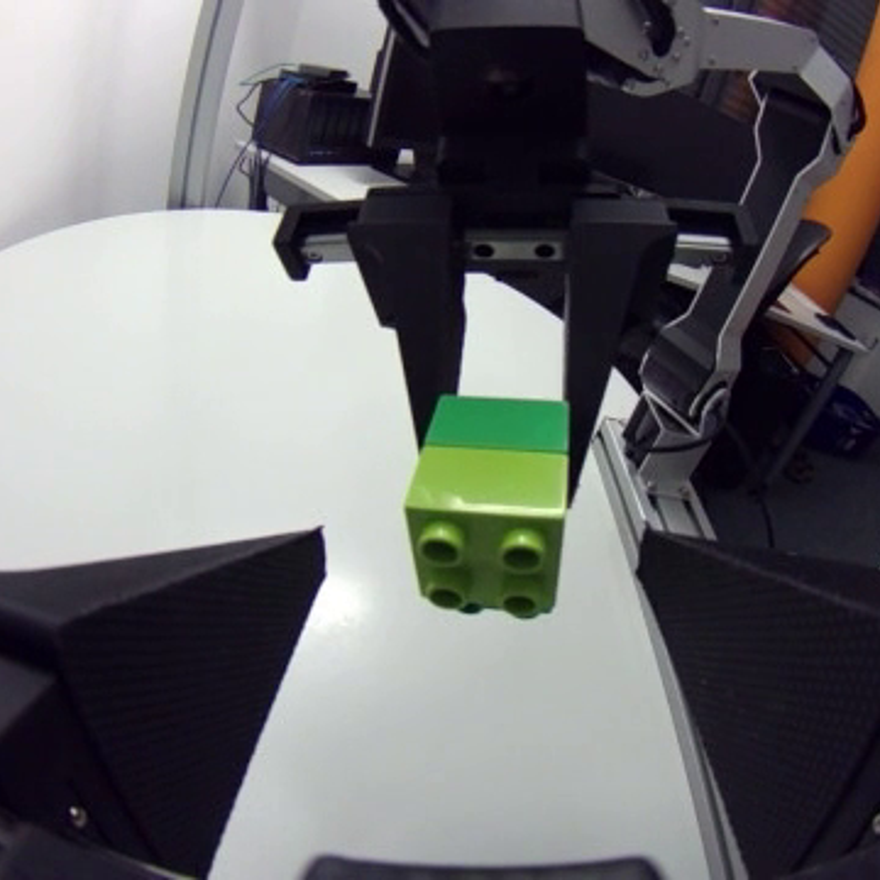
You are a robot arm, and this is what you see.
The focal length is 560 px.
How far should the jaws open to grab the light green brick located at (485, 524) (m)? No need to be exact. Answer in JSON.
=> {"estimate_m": 0.03}
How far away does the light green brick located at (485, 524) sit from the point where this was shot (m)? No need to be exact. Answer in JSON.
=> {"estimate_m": 0.10}
